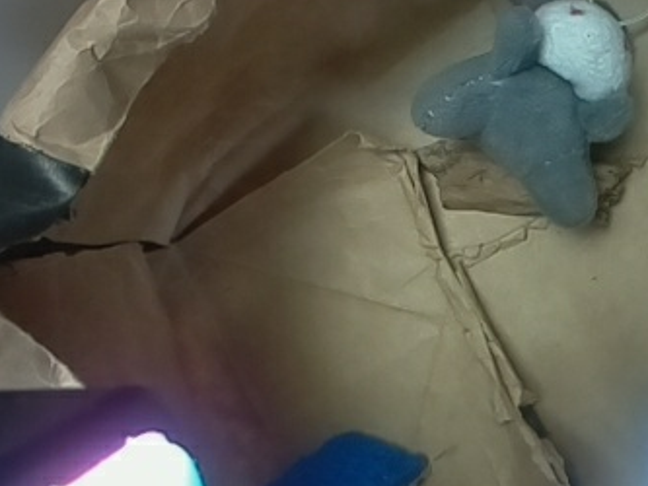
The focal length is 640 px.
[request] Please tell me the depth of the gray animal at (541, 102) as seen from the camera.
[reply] 6.4 inches or so.
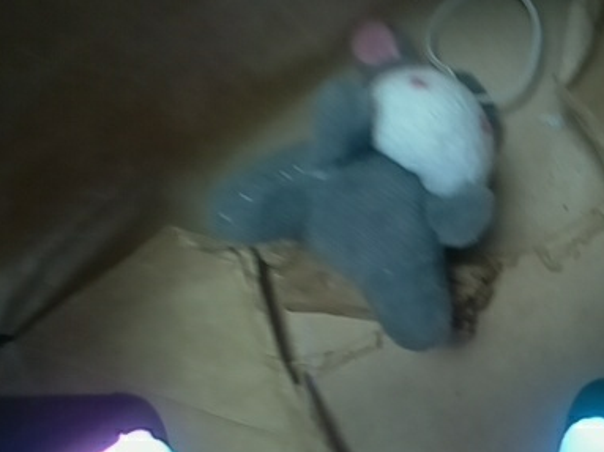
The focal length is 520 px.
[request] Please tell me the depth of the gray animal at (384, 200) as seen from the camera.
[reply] 4.2 inches or so.
